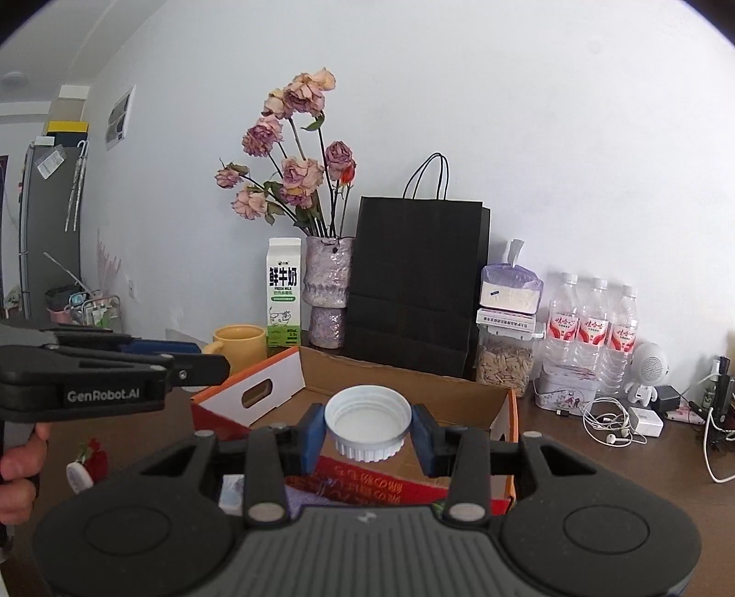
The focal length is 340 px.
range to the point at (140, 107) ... 119.7 centimetres.
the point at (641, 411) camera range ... 43.3 centimetres.
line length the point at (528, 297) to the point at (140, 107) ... 196.1 centimetres.
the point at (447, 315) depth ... 58.9 centimetres.
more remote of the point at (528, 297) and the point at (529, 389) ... The point at (529, 389).
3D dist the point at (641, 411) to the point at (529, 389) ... 22.2 centimetres.
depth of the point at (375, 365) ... 48.9 centimetres.
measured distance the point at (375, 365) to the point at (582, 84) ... 69.7 centimetres.
